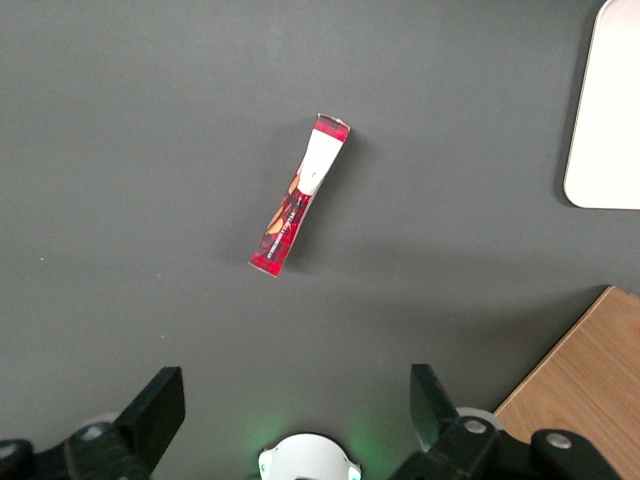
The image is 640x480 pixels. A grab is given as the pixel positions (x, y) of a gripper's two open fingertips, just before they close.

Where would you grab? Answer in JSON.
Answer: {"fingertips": [[288, 191], [317, 206]]}

